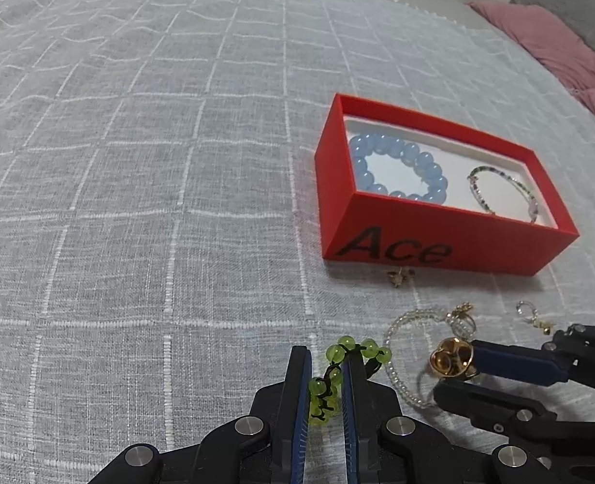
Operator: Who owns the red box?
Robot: I can't tell from the photo who owns the red box.
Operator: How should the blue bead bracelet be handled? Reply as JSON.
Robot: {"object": "blue bead bracelet", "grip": "gentle pinch on a few beads", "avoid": "pulling or stretching it"}
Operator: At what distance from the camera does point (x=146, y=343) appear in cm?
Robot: 16.0 cm
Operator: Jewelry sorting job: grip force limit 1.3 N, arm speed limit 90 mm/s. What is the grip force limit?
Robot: 1.3 N
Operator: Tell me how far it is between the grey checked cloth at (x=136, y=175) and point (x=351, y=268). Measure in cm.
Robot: 15.3 cm
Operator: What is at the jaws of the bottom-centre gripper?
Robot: A string of green beads
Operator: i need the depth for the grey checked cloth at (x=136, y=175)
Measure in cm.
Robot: 22.3 cm
